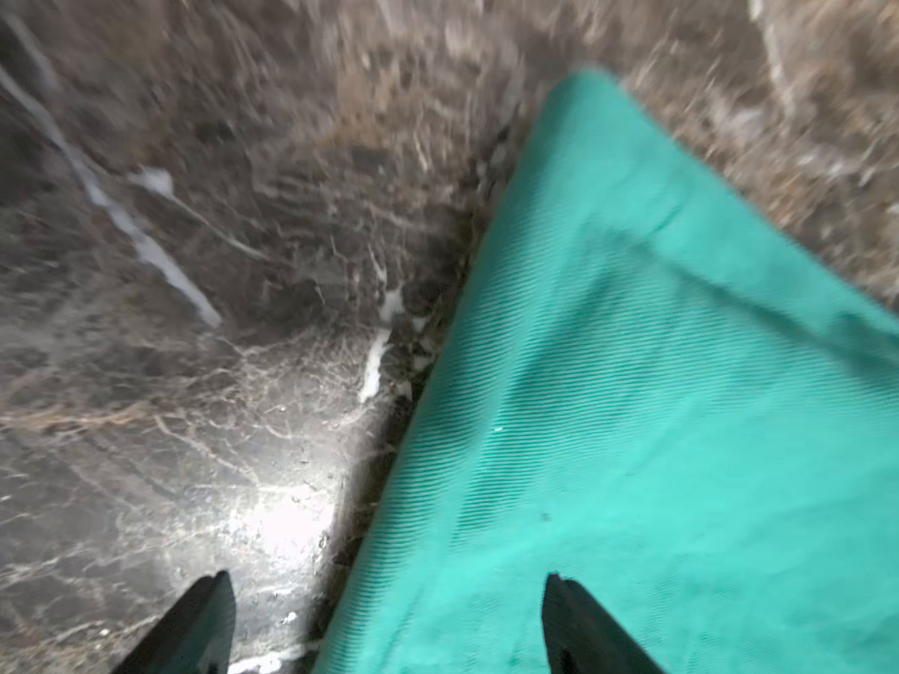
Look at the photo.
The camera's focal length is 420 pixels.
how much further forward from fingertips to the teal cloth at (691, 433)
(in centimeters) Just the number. 6.1
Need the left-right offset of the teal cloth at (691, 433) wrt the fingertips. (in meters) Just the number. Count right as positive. 0.105
